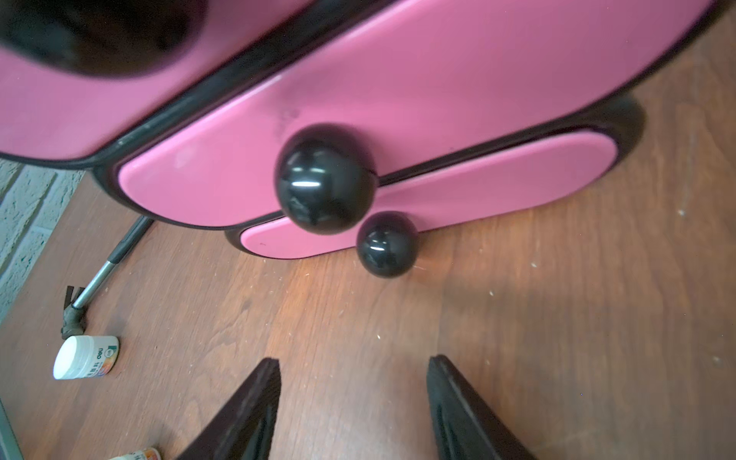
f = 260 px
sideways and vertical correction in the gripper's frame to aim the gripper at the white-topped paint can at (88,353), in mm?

It's 244 millimeters left and 111 millimeters down in the gripper's frame.

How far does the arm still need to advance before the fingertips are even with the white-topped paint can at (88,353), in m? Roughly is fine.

About 0.09 meters.

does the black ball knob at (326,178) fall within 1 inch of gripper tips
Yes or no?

No.

